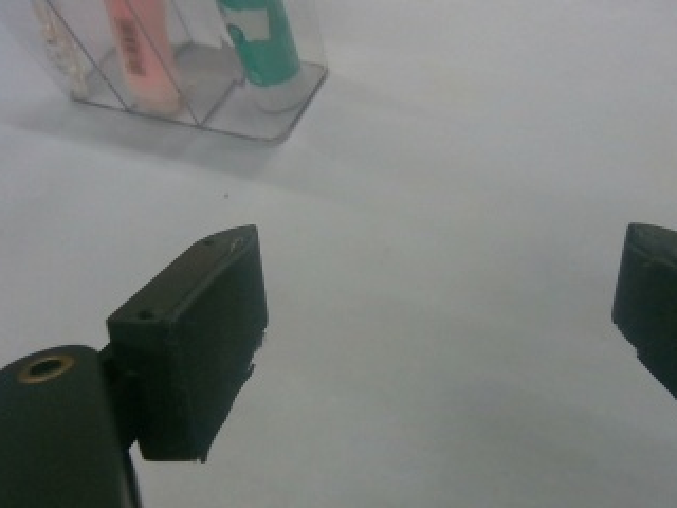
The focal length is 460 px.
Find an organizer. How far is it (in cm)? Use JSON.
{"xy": [204, 64], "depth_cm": 18.0}
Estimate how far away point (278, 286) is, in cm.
17.1
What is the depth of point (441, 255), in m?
0.17
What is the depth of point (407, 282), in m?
0.17
